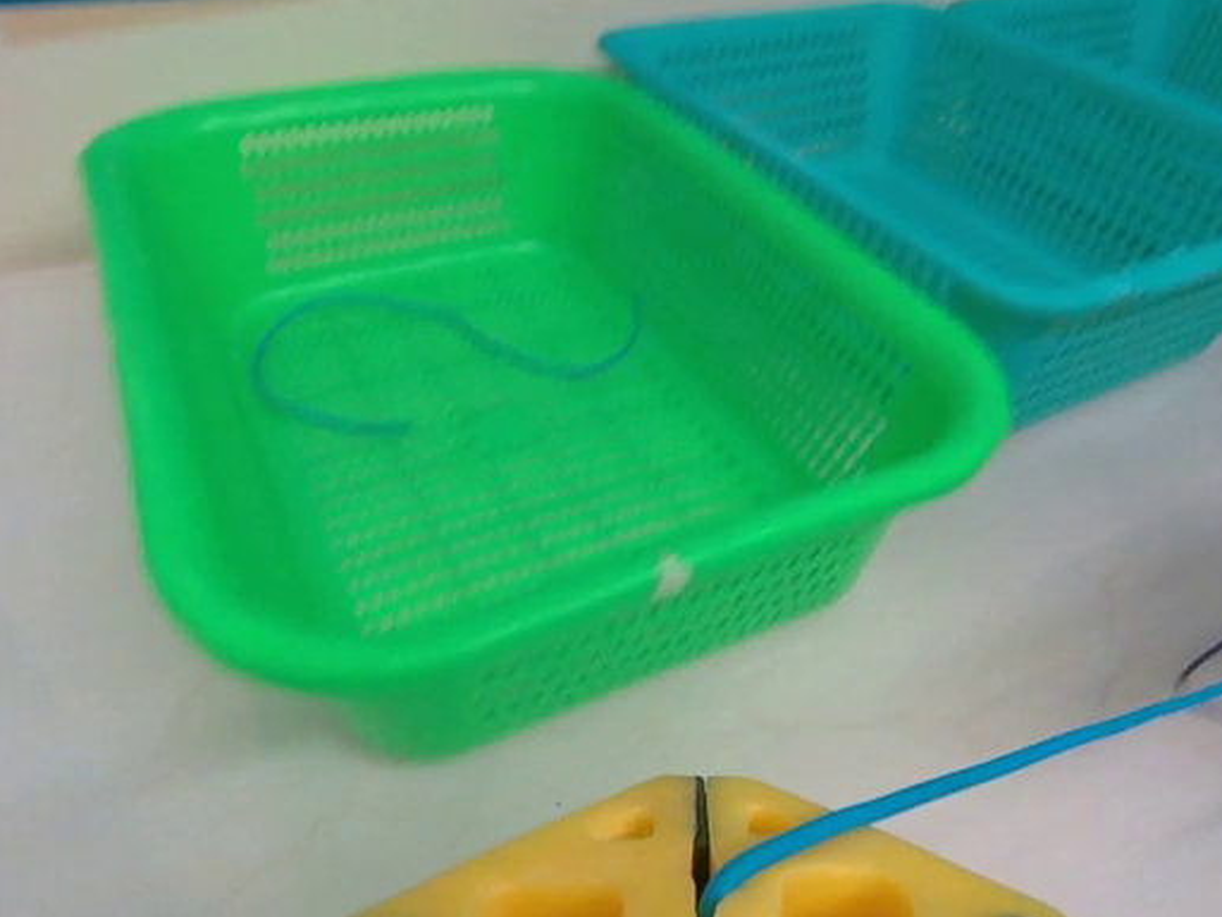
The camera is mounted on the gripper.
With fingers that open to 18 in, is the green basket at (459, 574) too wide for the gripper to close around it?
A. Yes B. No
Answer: B
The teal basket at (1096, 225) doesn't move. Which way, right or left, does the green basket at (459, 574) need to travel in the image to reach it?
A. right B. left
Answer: A
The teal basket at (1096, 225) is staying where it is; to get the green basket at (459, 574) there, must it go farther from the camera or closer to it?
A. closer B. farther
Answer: B
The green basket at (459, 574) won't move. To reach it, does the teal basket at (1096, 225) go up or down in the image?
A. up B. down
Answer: B
